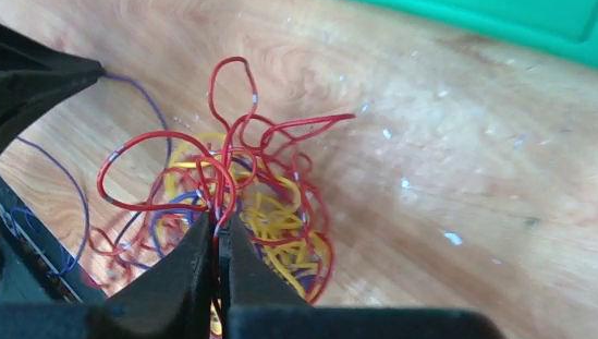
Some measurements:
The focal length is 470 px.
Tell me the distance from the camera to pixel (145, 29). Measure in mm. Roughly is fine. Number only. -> 262
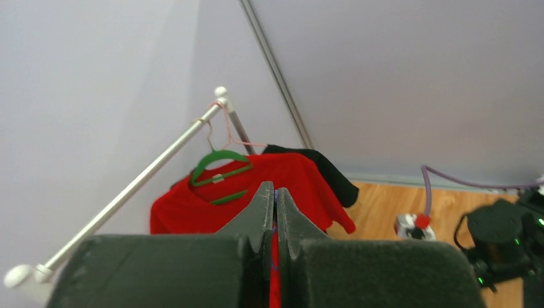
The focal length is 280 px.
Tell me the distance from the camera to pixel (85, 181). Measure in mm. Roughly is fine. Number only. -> 592
